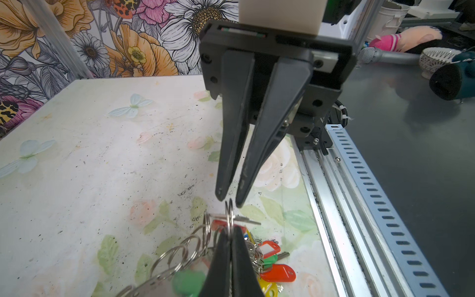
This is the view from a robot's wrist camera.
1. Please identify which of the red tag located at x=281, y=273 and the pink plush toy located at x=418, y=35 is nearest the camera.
The red tag
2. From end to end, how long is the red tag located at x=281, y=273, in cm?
4.2 cm
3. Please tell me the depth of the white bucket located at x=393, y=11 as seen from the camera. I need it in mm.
592 mm
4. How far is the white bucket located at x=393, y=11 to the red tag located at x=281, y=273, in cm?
87.2 cm
